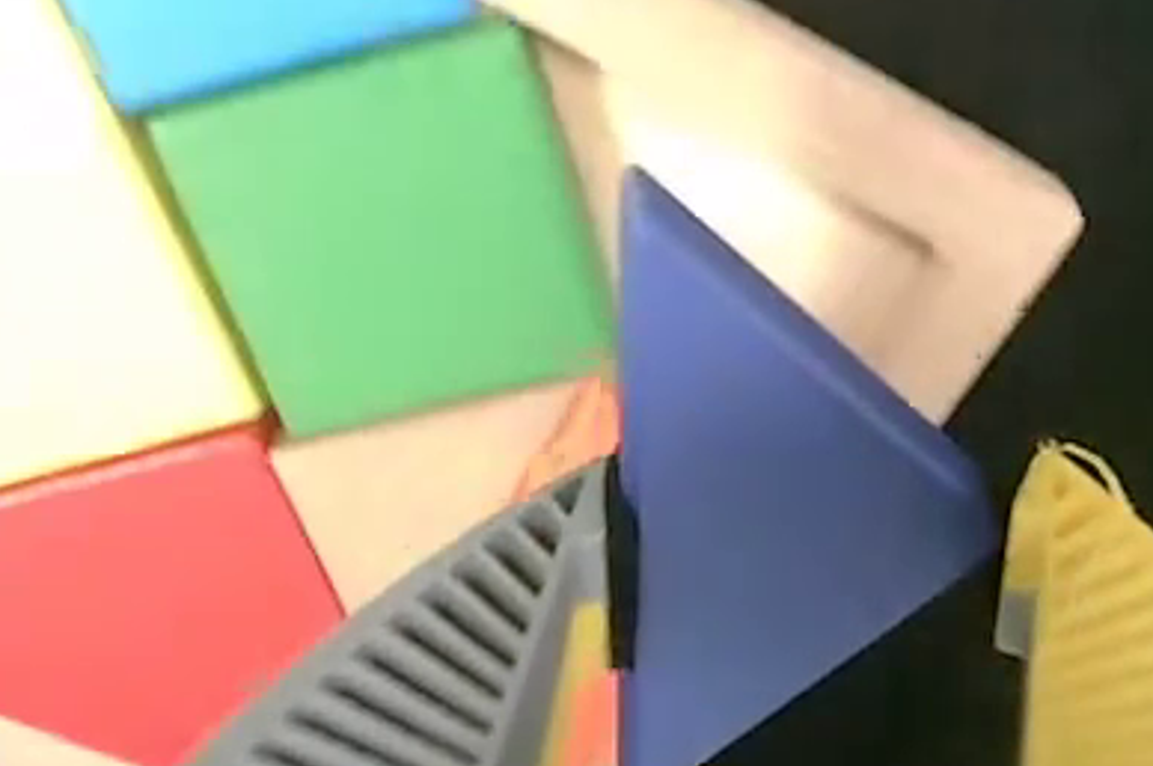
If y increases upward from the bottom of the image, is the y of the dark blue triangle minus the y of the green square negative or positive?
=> negative
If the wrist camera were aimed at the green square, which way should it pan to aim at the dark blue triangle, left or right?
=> right
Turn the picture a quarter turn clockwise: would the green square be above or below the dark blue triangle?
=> above
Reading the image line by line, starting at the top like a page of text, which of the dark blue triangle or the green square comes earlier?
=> the green square
